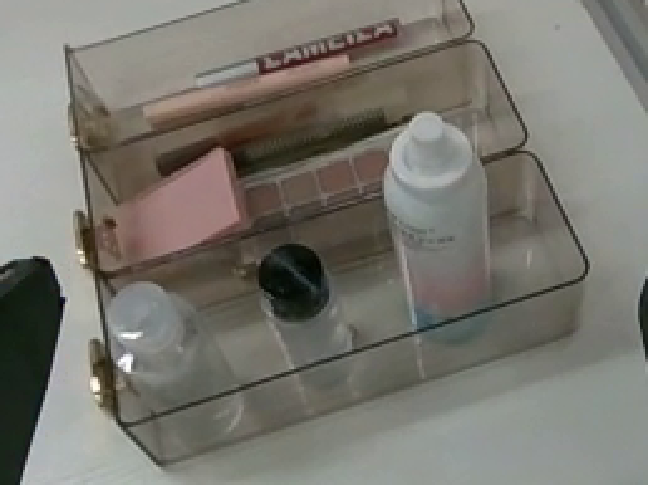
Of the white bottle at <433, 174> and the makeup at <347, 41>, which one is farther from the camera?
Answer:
the makeup
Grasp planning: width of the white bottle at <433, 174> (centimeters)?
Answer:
approximately 4.0 cm
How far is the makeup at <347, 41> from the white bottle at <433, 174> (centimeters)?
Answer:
approximately 23.0 cm
